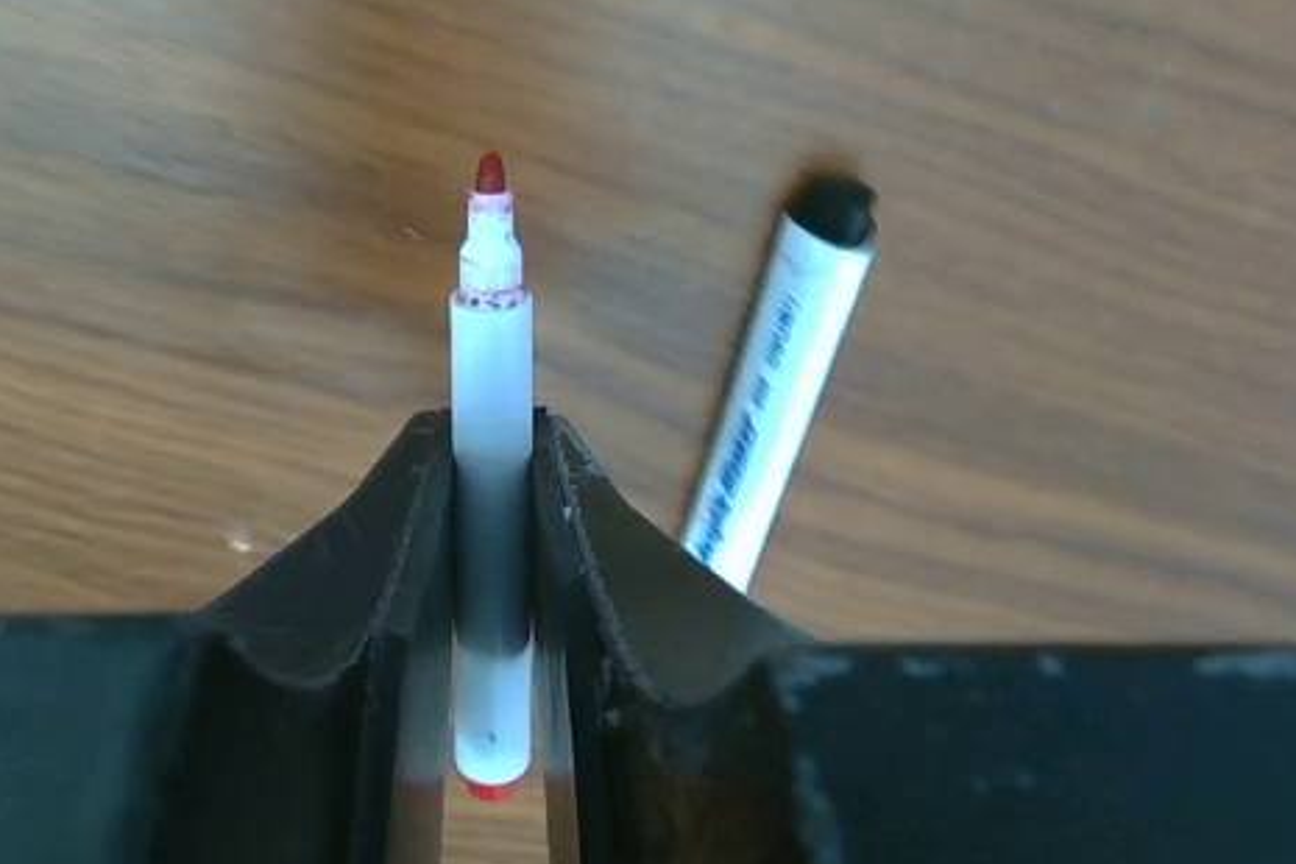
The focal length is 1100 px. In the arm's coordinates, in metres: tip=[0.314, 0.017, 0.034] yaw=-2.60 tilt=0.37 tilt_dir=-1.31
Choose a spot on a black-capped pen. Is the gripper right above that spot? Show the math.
Black-capped pen: at (778, 383)
Spot straight below the gripper: (491, 433)
Gap right in the image ~ 0.046 m
Gap up in the image ~ -0.007 m (measured in the arm's xy plane; from this camera angle, the point appears above the landing spot)
Image right, in the arm's axes = (cos(yaw), sin(yaw)) = (cos(-2.60), sin(-2.60)) = (-0.857, -0.516)
Image up, in the arm's axes = (-sin(yaw), cos(yaw)) = (0.516, -0.857)
Move = gap right * image right + gap up * image up = 0.046 * (-0.857, -0.516) + (-0.007) * (0.516, -0.857) = (-0.043, -0.018) m
New position = tip + move = (0.314, 0.017) + (-0.043, -0.018) = (0.271, -0.001) m
Length of the move = sqrt((-0.043)**2 + (-0.018)**2) = 0.047 m
Lined up (within 0.02 m)? 0.047 >= 0.02, so no
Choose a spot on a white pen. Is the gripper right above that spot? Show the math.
White pen: at (489, 346)
Spot straight below the gripper: (491, 433)
Gap right in the image ~ -0.002 m
Gap up in the image ~ 0.026 m
Image right, in the arm's axes = (cos(yaw), sin(yaw)) = (cos(-2.60), sin(-2.60)) = (-0.857, -0.516)
Image up, in the arm's axes = (-sin(yaw), cos(yaw)) = (0.516, -0.857)
Move = gap right * image right + gap up * image up = -0.002 * (-0.857, -0.516) + 0.026 * (0.516, -0.857) = (0.015, -0.021) m
New position = tip + move = (0.314, 0.017) + (0.015, -0.021) = (0.329, -0.004) m
Length of the move = sqrt(0.015**2 + (-0.021)**2) = 0.026 m
Lined up (within 0.02 m)? 0.026 >= 0.02, so no
